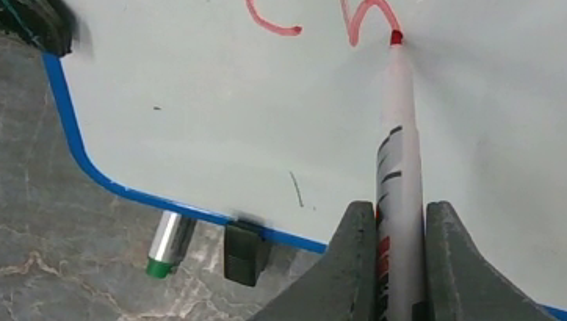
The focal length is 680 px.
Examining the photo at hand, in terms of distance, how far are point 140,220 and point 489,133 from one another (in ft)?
0.553

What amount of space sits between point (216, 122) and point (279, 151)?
0.023 metres

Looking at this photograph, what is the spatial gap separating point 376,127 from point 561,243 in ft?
0.240

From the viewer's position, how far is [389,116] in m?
0.162

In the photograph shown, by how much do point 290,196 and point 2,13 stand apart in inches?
4.21

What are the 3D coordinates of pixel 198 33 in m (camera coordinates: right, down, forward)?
(-0.024, -0.038, 0.210)

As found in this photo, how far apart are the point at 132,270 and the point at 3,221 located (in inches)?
2.45

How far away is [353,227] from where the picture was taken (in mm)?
125

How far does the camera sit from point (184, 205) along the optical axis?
272mm

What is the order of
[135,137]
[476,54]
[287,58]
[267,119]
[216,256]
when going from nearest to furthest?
[476,54] → [287,58] → [267,119] → [135,137] → [216,256]

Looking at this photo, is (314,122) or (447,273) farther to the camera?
(314,122)

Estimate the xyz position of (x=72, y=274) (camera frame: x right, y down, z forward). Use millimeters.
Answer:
(-88, 49, 315)

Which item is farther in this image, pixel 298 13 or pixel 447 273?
pixel 298 13

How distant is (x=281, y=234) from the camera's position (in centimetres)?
26.4

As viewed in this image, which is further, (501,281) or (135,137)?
(135,137)

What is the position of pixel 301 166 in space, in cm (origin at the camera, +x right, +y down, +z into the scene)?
(0.7, 0.2, 23.4)

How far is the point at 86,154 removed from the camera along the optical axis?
0.891 feet

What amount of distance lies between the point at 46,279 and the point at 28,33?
133 mm

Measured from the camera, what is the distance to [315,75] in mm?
204

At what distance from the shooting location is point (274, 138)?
229 mm

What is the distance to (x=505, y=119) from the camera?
0.188 metres

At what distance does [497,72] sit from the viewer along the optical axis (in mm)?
178

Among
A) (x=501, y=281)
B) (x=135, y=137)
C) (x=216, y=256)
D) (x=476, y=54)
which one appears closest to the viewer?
(x=501, y=281)
